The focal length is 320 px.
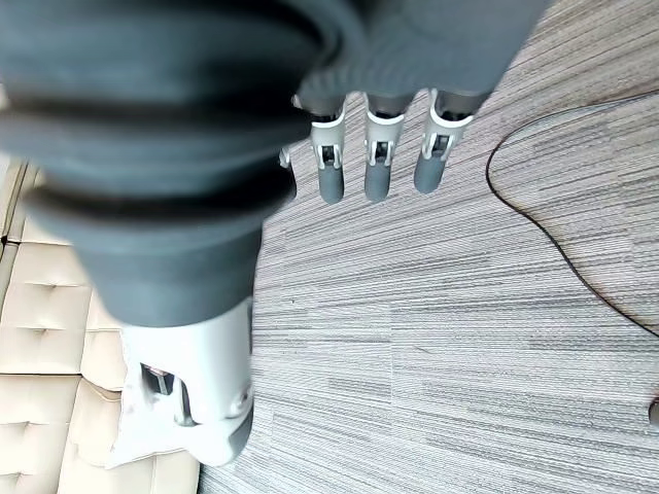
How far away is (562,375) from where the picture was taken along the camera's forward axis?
543 millimetres

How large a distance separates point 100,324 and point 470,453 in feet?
4.184

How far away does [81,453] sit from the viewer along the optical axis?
1115 mm

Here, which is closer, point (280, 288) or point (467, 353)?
point (467, 353)

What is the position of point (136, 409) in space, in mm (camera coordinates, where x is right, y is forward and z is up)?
(-545, 1010, -454)

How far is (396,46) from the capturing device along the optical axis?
6.5 centimetres

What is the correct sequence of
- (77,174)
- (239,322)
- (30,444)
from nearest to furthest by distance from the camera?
(77,174)
(239,322)
(30,444)

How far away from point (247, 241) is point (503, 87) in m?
0.835

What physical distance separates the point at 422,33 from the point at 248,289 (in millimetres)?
61

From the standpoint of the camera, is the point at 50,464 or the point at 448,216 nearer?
the point at 448,216

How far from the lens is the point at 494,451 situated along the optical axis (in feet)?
1.942

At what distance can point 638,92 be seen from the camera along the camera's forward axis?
0.526 meters

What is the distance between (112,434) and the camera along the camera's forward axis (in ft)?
3.464

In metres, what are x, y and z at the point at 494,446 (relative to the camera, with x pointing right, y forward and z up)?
(0.329, 0.594, -0.335)

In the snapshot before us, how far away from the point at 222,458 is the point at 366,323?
74.7 cm

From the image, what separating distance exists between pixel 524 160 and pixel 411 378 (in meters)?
0.506

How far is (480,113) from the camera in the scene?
0.719 m

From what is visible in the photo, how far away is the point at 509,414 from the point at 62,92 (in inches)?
28.71

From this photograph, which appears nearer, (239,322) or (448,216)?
(239,322)

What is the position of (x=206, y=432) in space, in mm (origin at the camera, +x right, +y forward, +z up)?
(-32, 98, -51)

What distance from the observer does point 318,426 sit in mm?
897

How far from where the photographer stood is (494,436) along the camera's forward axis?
59.6 centimetres

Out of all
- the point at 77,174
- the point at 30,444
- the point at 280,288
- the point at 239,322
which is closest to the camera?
the point at 77,174
